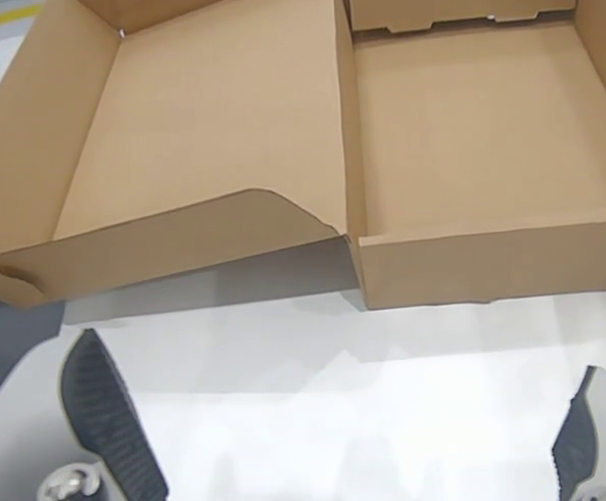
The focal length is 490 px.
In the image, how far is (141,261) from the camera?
0.260 metres

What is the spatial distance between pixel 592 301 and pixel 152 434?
26.7 cm

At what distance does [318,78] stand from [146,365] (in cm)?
21.1

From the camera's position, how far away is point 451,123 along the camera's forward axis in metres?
0.385

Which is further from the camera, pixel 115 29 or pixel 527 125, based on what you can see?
pixel 115 29

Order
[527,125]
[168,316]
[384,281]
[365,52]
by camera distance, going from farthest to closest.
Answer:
[365,52], [527,125], [168,316], [384,281]

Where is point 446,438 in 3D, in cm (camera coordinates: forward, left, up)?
(24.4, -7.6, -9.8)

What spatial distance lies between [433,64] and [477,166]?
118 millimetres

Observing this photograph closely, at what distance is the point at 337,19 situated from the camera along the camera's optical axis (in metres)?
0.394

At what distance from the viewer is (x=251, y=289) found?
318mm

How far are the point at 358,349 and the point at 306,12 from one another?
254 mm

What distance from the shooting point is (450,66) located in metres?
0.427

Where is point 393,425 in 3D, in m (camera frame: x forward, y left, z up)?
(0.252, -0.049, -0.094)

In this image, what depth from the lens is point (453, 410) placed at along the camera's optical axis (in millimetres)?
253

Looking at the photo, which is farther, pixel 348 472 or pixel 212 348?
pixel 212 348

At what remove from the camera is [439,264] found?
26.4cm

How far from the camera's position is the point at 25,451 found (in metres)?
0.086

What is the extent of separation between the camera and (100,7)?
0.439m

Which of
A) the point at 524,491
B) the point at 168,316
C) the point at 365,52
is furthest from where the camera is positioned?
the point at 365,52

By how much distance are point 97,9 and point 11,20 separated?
4.085 ft

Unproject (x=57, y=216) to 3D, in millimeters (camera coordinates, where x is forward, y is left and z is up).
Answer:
(330, 160, 22)

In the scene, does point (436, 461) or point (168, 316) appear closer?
point (436, 461)
